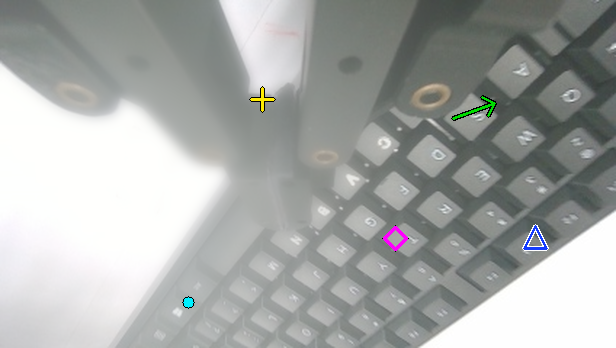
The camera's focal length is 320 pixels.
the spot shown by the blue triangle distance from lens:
12.7 cm.
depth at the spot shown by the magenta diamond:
13.3 cm.
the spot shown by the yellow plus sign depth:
9.2 cm.
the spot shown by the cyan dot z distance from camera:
16.3 cm.
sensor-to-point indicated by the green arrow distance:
11.3 cm.
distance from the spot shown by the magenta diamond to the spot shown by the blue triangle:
5.5 cm.
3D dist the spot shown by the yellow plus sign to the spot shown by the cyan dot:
12.4 cm.
